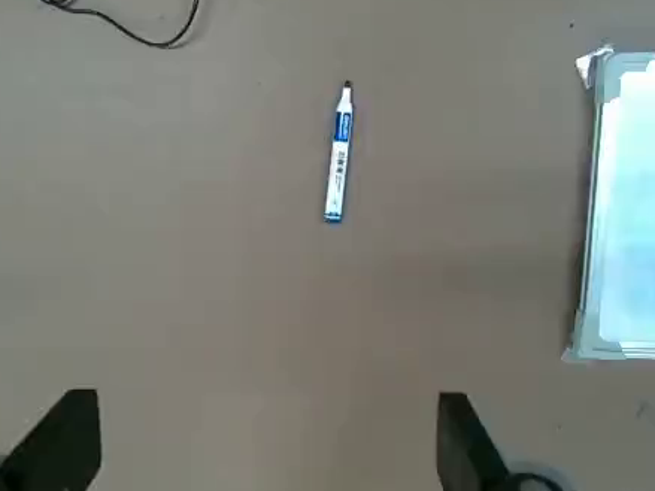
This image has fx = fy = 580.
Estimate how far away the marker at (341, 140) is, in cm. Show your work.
Actual span ≈ 13.6 cm
Endpoints: (332, 222), (348, 81)
Span in pixels = √((348 − 332)² + (222 − 81)²) = 142 px
Distance = focal length × actual span / span in pixels = 580 × 13.6 / 142 = 55.5 cm
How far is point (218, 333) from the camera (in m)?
0.599
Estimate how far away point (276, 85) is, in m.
0.562
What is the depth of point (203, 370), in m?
0.605
